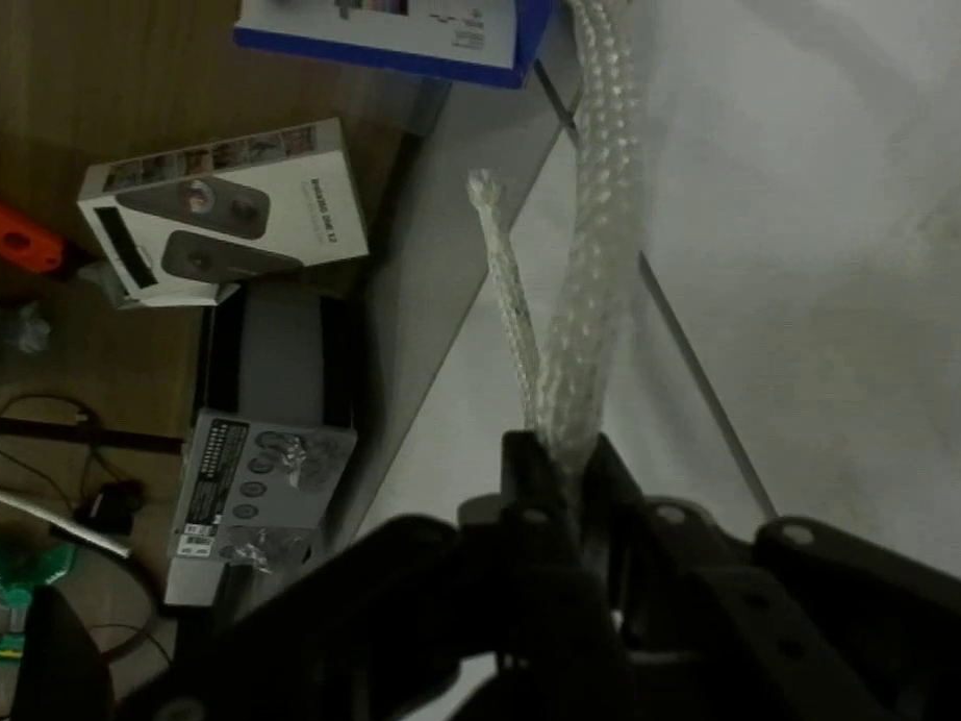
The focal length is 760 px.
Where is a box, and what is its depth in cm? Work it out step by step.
Pixel: (216, 215)
Opposite edges: (102, 245), (355, 195)
Size in pixels = √((355 − 102)² + (245 − 195)²) = 258 px
Real size ≈ 22.9 cm
Depth = focal length × real size ÷ size in pixels = 760 × 22.9 ÷ 258 = 67.5 cm
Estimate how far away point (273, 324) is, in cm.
73.9
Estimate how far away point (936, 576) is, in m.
0.11
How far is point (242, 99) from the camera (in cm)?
66.2
